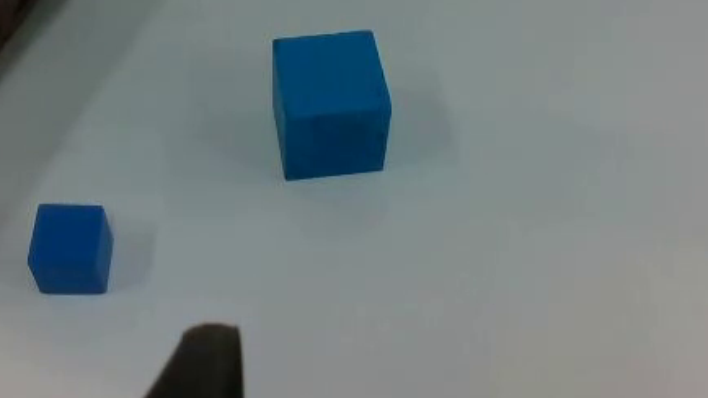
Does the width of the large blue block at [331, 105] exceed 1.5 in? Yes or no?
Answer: yes
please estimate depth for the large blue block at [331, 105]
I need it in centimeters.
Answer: 44.9 cm
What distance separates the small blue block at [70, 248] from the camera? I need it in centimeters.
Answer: 42.4 cm
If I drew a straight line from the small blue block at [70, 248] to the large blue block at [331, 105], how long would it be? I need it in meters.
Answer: 0.131 m
